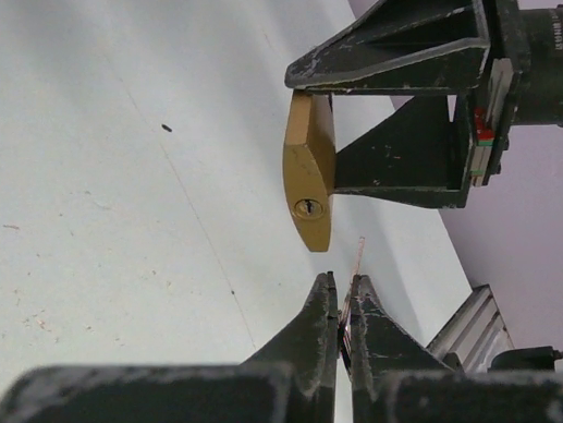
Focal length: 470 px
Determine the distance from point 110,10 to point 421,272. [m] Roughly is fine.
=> 0.44
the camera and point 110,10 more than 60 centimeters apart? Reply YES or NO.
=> NO
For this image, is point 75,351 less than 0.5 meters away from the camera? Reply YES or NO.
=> YES
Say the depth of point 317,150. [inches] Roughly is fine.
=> 8
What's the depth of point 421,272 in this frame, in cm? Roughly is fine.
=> 59
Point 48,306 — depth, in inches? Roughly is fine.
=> 11
